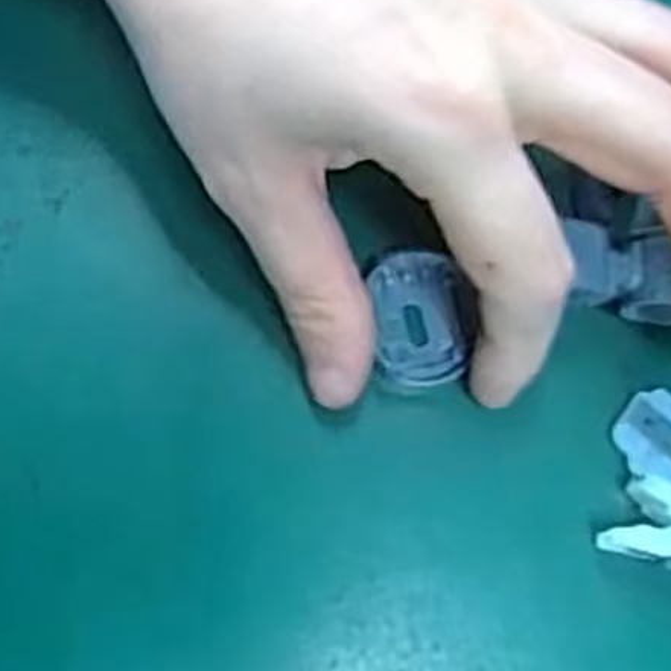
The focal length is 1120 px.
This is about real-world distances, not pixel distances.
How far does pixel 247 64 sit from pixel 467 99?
40 mm

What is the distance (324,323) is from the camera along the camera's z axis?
23.2 cm

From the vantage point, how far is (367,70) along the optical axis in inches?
7.69

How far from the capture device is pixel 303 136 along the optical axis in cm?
20.8

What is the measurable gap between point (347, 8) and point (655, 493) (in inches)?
4.60

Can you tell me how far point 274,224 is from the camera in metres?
0.221

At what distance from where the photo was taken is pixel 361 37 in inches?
7.71

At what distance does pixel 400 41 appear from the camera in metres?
0.197

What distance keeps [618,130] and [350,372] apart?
0.073 meters

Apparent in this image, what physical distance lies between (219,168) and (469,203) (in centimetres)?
4.9

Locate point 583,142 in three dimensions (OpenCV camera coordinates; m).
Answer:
(0.046, -0.036, 0.210)

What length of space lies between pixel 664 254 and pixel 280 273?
3.16 inches

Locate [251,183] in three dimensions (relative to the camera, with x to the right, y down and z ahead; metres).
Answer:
(-0.016, -0.030, 0.216)

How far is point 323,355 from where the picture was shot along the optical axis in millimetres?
236

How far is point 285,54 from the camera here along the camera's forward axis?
19.7cm

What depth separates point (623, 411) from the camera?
0.829 ft

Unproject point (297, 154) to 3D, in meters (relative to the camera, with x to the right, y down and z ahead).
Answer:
(-0.007, -0.035, 0.214)
